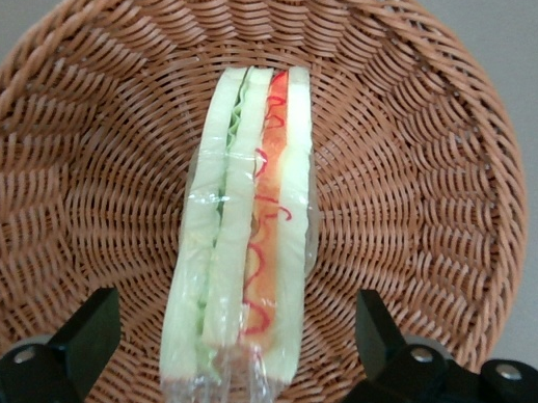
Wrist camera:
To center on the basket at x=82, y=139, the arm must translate left.
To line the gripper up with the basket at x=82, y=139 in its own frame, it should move 10 centimetres to the left and 6 centimetres up.
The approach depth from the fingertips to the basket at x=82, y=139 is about 8 centimetres.
